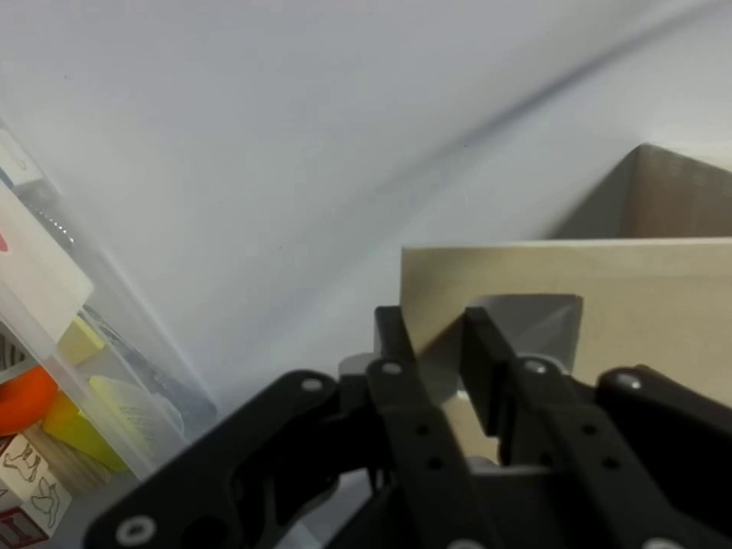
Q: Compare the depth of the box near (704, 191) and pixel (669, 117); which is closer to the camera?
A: The box near (704, 191).
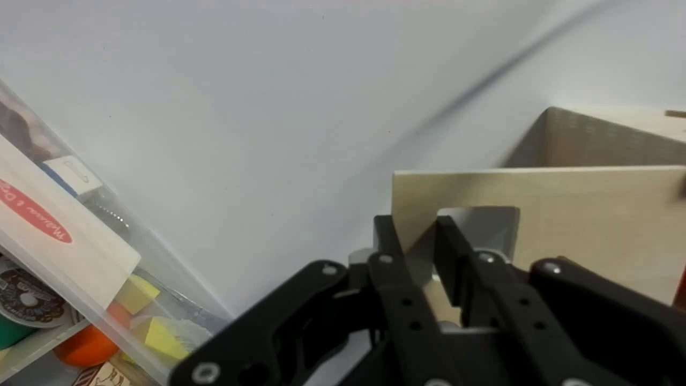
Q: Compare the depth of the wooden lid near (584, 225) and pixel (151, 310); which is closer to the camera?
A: The wooden lid near (584, 225).
